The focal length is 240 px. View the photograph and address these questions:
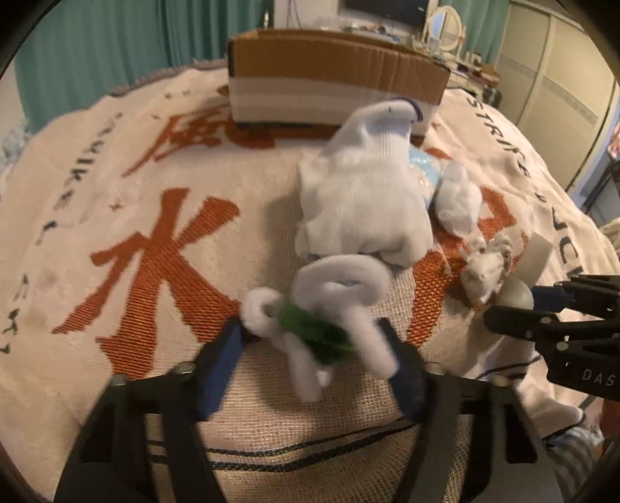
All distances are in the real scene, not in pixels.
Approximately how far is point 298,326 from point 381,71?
8.50 inches

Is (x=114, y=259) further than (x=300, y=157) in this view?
No

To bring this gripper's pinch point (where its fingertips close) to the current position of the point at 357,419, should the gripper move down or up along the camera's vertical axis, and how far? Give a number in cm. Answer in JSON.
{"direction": "down", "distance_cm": 4.7}

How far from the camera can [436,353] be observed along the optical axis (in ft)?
0.375

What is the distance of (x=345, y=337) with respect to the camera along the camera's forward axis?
0.312 ft

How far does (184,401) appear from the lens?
0.057 m

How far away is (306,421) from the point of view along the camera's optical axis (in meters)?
0.099

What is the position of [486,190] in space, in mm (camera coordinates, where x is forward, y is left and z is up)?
(177, -172, 68)

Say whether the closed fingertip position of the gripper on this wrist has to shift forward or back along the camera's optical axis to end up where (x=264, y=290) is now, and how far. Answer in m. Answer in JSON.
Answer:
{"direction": "back", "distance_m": 0.018}

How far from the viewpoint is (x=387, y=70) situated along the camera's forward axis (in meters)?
0.155

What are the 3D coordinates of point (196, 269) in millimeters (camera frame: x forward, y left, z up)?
(142, 72, -6)

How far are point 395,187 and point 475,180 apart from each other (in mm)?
164

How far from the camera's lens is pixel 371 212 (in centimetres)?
9.6

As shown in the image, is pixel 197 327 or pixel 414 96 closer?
pixel 197 327

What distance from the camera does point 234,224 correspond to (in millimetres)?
160

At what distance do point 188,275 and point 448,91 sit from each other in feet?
2.101

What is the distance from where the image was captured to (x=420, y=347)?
0.378 ft

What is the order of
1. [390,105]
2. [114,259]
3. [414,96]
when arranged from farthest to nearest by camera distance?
1. [414,96]
2. [114,259]
3. [390,105]

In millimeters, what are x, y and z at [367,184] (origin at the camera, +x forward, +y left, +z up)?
(103, -27, 35)

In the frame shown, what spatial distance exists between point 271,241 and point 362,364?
3.60 inches

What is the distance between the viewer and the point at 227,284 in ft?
0.448

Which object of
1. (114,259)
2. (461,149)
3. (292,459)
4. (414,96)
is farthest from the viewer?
(461,149)

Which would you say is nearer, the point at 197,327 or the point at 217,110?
the point at 197,327

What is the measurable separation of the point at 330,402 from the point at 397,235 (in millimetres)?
86

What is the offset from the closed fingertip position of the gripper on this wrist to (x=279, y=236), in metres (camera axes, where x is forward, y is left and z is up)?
(0.023, 0.018, 0.050)

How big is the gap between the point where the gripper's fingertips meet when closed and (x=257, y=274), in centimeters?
4.0
